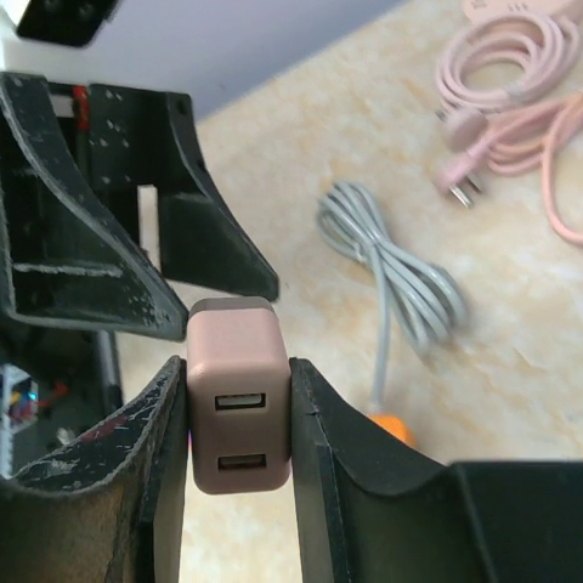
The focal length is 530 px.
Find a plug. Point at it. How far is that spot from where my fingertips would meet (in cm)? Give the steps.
Where the fingertips would meet: pixel (246, 367), depth ~ 14.9 cm
Plug: pixel (458, 182), depth ~ 43.4 cm
Forward = object depth - fingertip depth = 43.4 - 14.9 = 28.5 cm
Right of the fingertips ~ 16.8 cm
Down from the fingertips ~ -11.3 cm
Straight-line distance = sqrt(forward**2 + right**2 + down**2) = sqrt(28.5**2 + 16.8**2 + (-11.3)**2) = 35.0 cm
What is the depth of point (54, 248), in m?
0.220
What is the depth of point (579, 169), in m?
0.408
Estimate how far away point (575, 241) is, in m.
0.370
